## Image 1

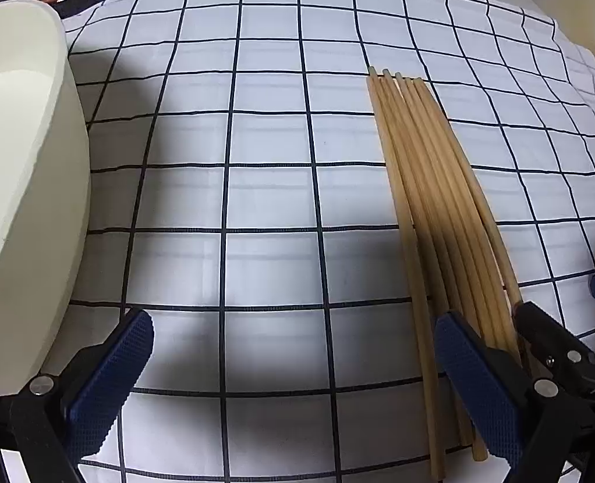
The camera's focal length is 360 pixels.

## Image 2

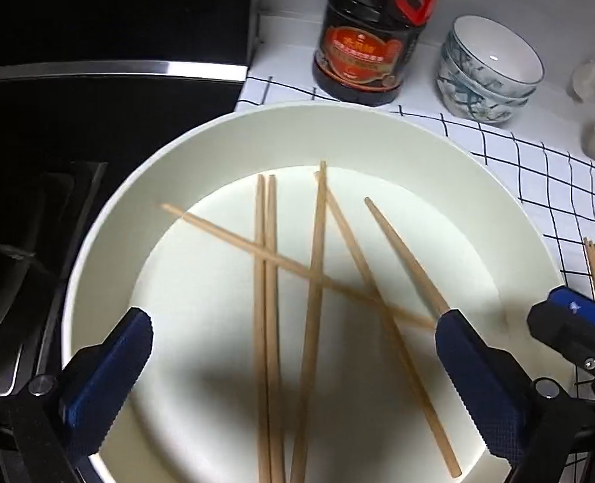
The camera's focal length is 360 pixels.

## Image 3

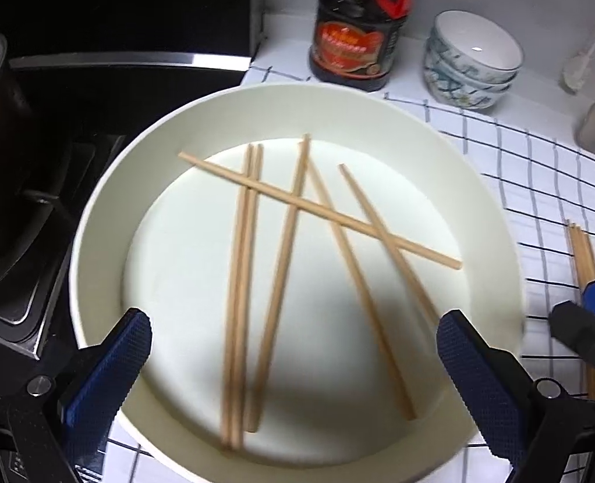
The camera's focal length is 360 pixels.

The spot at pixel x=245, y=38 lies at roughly 363 millimeters from the camera.
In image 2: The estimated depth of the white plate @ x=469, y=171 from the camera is 228 millimeters.
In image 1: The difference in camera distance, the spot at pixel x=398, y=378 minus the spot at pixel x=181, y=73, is -63 millimeters.
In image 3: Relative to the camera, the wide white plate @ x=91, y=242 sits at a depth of 196 millimeters.
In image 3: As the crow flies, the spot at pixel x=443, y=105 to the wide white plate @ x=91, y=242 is 385 millimeters.
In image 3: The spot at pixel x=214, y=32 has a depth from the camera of 356 millimeters.
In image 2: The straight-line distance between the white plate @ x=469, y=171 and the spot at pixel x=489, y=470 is 204 millimeters.
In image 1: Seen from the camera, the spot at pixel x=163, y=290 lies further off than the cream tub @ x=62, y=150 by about 46 millimeters.
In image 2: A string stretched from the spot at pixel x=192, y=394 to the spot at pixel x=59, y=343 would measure 107 millimeters.
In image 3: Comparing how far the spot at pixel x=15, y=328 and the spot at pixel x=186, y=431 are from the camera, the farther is the spot at pixel x=15, y=328.
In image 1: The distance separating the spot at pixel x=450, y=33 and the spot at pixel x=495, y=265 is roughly 213 millimeters.
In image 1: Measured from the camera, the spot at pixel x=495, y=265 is 172 millimeters away.
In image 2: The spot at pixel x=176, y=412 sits 178 millimeters from the camera.
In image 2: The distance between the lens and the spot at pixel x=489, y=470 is 166 millimeters.
